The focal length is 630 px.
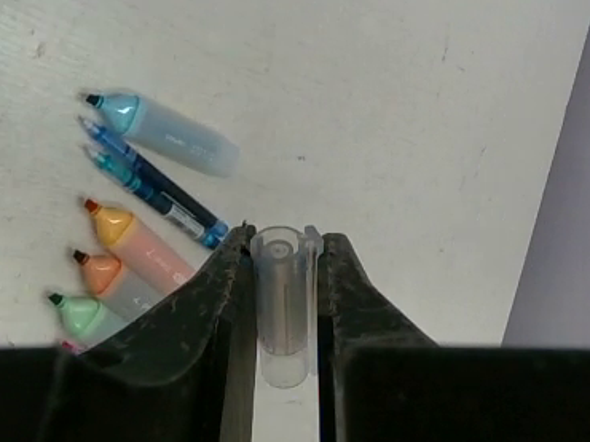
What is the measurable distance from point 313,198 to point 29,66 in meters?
0.22

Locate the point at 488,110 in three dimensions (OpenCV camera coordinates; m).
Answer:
(0.192, -0.109, 0.608)

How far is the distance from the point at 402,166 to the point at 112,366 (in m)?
0.47

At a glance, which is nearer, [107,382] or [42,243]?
[107,382]

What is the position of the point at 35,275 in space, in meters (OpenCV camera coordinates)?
(-0.135, 0.028, 0.333)

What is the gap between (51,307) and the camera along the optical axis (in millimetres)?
344

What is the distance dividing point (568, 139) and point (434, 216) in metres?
0.30

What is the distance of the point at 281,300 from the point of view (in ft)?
0.44

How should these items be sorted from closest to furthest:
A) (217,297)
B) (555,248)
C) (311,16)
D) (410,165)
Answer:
(217,297), (311,16), (410,165), (555,248)

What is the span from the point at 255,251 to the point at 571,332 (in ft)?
2.35

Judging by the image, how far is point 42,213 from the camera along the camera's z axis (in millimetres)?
326

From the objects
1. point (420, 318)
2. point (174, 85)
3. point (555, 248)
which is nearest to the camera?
point (174, 85)

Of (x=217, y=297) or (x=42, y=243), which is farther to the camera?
(x=42, y=243)

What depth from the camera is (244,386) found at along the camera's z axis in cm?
10.8

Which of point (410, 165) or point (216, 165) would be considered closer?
point (216, 165)

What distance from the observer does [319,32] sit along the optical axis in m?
0.43

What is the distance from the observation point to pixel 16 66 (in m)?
0.30

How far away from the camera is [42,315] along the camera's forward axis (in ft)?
1.12

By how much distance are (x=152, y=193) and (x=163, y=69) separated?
71 mm

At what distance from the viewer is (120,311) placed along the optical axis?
0.36m

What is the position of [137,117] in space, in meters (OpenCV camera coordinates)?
(-0.084, -0.056, 0.334)

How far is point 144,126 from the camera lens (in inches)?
13.29

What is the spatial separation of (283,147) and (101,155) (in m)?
0.14
